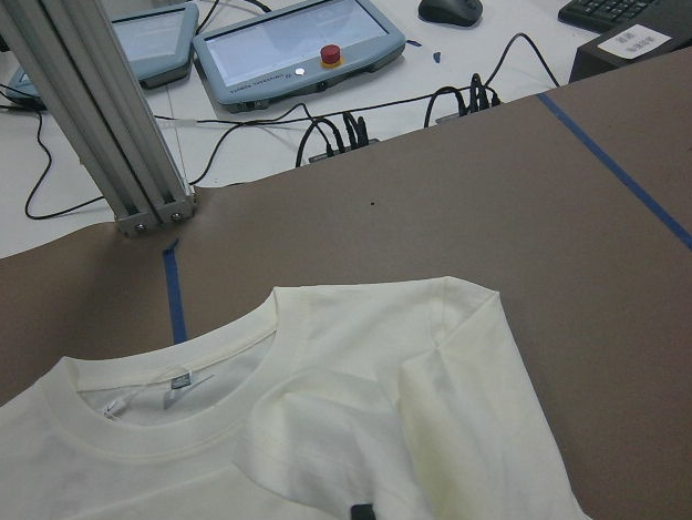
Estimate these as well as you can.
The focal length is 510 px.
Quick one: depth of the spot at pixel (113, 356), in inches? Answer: 15.5 inches
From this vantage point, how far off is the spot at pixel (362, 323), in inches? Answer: 15.3 inches
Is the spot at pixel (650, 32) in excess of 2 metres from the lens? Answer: Nope
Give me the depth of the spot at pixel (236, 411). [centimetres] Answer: 35.5 centimetres
